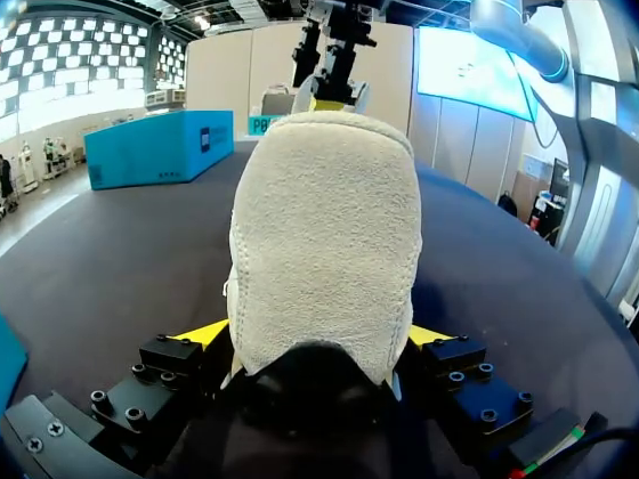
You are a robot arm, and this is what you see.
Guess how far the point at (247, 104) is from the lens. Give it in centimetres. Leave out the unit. 216.2
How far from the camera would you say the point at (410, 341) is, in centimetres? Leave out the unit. 8.1
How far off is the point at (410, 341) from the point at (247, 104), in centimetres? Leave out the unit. 265.7
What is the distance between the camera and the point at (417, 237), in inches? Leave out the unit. 2.7
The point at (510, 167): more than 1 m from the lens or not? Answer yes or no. yes
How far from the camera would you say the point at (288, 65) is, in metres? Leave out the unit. 1.901
